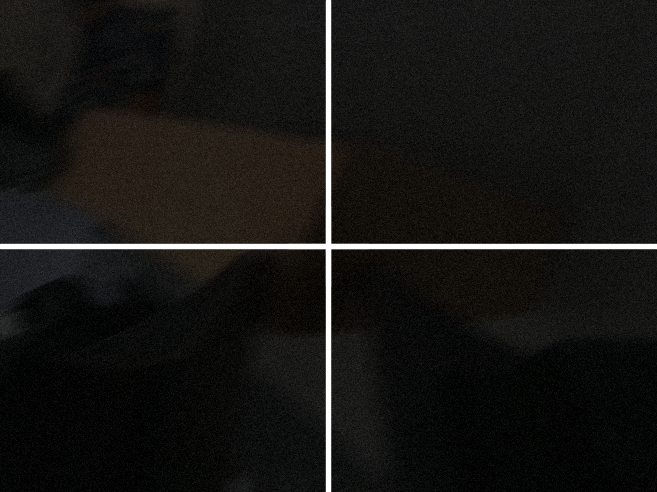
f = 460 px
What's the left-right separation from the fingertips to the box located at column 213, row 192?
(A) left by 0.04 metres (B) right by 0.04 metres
A
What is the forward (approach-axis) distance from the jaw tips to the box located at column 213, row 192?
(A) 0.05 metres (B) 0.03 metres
B
